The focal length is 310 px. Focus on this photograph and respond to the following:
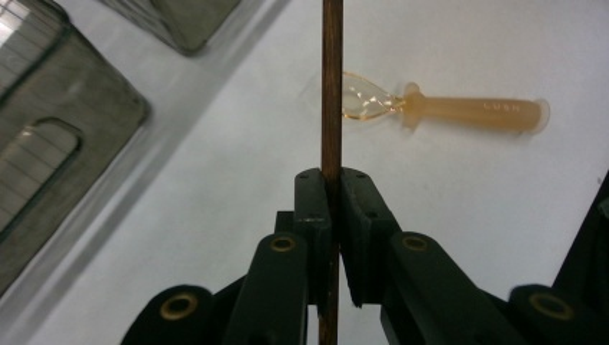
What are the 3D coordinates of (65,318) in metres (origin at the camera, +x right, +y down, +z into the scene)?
(-0.124, 0.075, 0.160)

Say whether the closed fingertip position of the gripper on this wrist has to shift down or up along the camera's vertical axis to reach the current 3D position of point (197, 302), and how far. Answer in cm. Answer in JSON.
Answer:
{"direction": "down", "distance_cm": 1.6}

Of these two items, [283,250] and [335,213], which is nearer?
[283,250]

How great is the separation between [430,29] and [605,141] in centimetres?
12.8

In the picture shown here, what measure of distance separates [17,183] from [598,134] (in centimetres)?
30.8

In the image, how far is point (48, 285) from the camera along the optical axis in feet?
0.533

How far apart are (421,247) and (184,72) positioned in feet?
0.568

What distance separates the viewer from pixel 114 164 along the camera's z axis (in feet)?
0.576

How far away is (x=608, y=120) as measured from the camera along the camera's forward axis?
0.194m

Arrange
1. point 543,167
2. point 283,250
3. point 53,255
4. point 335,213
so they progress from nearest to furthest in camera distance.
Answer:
point 283,250 → point 335,213 → point 53,255 → point 543,167

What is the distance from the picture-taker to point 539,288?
0.058 meters

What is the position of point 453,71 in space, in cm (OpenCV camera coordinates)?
(9.4, -6.4, 19.6)

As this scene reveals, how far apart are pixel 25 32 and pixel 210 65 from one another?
3.75 inches

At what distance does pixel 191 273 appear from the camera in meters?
0.167

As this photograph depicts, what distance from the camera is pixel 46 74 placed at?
0.358ft

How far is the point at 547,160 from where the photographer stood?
0.188 m

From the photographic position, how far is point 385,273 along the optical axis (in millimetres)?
74

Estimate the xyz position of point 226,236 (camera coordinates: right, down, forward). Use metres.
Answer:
(-0.043, 0.035, 0.172)

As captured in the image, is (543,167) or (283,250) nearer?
(283,250)

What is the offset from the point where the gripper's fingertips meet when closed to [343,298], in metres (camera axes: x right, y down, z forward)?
(0.012, 0.060, 0.055)

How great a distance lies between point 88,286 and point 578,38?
333 mm

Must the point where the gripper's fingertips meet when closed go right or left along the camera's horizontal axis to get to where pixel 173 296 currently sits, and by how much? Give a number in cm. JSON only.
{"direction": "left", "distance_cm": 3.4}

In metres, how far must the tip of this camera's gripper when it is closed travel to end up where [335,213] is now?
0.017

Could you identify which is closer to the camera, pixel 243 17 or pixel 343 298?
pixel 343 298

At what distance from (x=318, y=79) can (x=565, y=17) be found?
0.173 metres

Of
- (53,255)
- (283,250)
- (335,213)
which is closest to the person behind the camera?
(283,250)

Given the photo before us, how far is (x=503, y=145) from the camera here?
0.188 m
